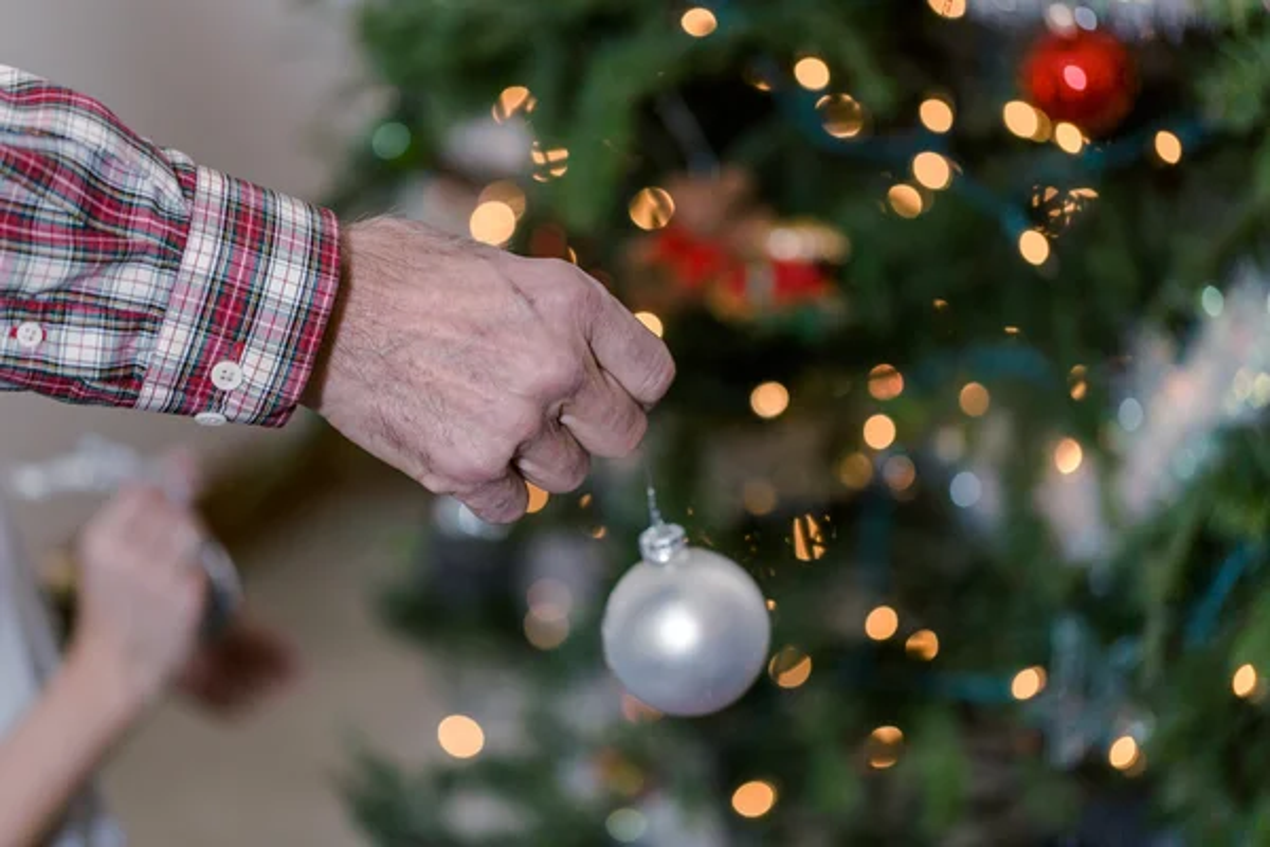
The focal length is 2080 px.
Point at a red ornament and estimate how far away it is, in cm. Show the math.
Position in the image: (1080, 79)
Opposite edges: (1025, 60), (1131, 100)
Span in the image = √((1131 − 1025)² + (100 − 60)²) = 113 px
Physical span ≈ 5.7 cm
Distance = focal length × physical span / span in the image = 2080 × 5.7 / 113 = 104.9 cm
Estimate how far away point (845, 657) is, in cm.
133.1
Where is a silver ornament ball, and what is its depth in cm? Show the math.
Position in the image: (684, 627)
Opposite edges: (657, 526), (710, 712)
Span in the image = √((710 − 657)² + (712 − 526)²) = 193 px
Physical span ≈ 7.8 cm
Distance = focal length × physical span / span in the image = 2080 × 7.8 / 193 = 84.1 cm
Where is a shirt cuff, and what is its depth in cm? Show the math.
Position in the image: (244, 305)
Opposite edges: (210, 422), (276, 193)
Span in the image = √((276 − 210)² + (422 − 193)²) = 238 px
Physical span ≈ 9.0 cm
Distance = focal length × physical span / span in the image = 2080 × 9.0 / 238 = 78.7 cm
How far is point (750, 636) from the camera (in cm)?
84.1
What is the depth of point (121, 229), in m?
0.765
